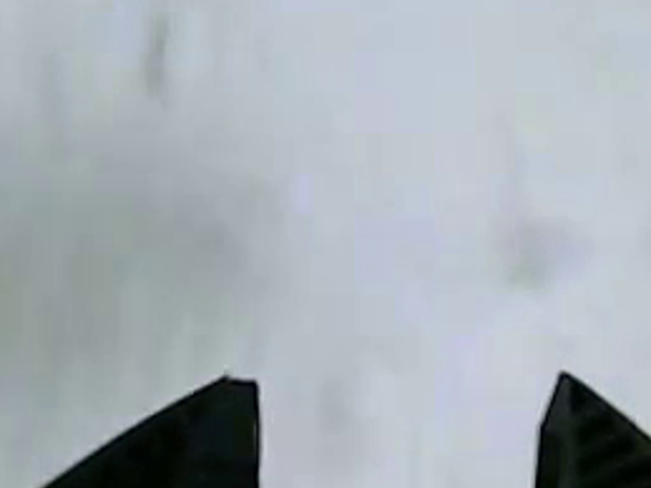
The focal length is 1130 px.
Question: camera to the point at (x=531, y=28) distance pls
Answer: approximately 19.7 cm

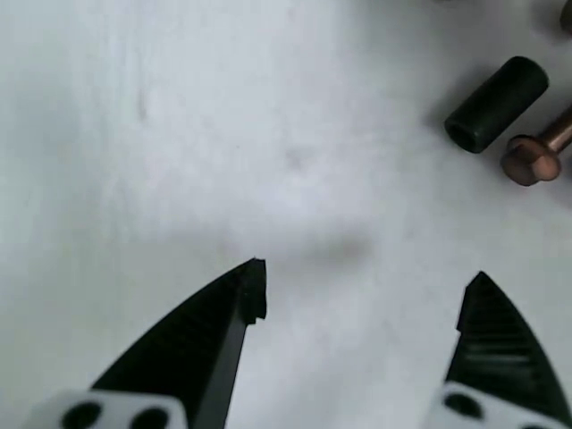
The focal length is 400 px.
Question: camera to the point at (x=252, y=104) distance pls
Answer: approximately 17.7 cm

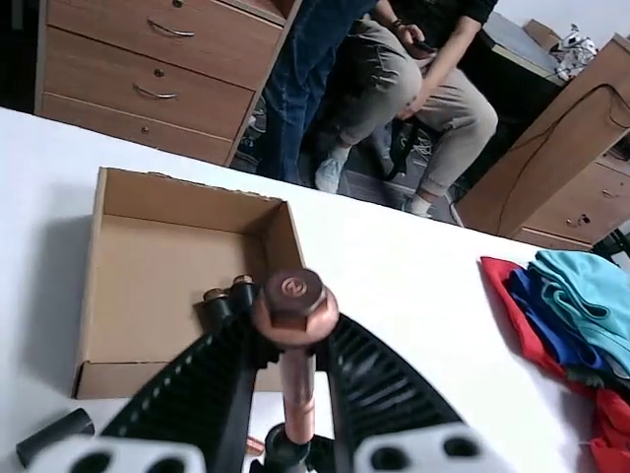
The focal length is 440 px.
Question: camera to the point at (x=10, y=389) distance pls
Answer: approximately 25.8 cm

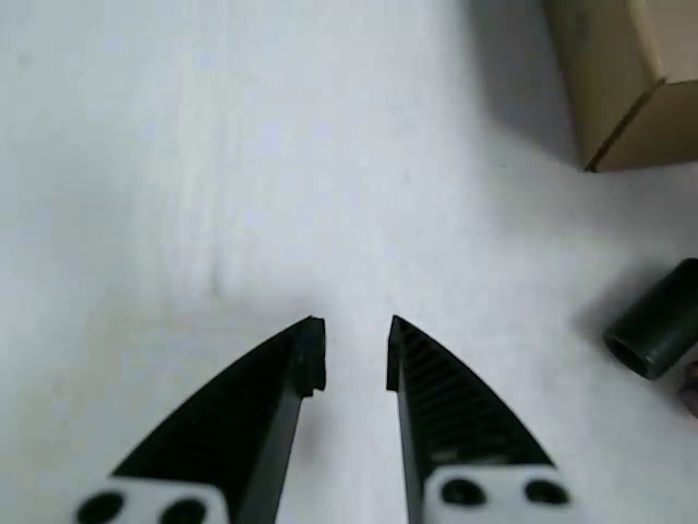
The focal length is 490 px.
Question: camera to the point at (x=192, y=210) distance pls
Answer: approximately 19.0 cm

